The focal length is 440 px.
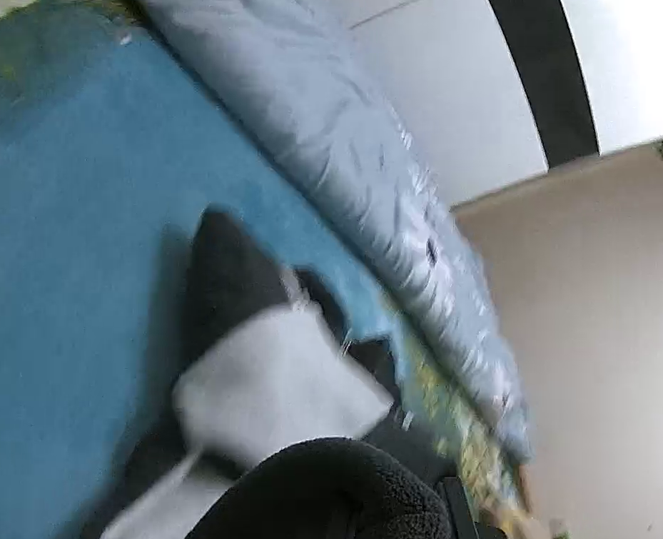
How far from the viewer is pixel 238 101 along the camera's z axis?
480 millimetres

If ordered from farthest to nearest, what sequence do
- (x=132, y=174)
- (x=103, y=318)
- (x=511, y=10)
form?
(x=511, y=10) > (x=132, y=174) > (x=103, y=318)

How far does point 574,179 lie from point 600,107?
1.881 m

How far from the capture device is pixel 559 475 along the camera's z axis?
207.8cm

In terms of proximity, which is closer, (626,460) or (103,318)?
(103,318)

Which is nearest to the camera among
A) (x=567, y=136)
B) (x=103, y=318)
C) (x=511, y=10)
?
(x=103, y=318)

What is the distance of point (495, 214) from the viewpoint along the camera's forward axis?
3577 mm

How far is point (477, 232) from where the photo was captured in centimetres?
356.2

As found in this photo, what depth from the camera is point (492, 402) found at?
0.965m

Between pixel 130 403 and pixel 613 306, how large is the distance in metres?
3.049

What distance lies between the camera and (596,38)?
4.741 ft

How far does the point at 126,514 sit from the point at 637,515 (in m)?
2.617

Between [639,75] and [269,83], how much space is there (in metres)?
1.902

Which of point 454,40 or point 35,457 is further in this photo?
point 454,40

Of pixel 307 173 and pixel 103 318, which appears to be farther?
pixel 307 173

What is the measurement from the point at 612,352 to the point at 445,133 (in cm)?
176.6

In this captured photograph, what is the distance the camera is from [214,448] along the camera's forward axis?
20.8cm

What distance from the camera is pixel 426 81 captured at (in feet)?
5.569

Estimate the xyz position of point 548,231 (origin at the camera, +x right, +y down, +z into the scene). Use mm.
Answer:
(1697, -366, 3178)

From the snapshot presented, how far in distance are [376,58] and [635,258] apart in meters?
2.352

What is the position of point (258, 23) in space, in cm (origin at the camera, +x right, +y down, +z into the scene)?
(-10.9, -34.5, 53.1)

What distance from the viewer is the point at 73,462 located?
0.189 metres

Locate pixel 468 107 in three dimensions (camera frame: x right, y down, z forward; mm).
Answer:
(566, -740, 1774)
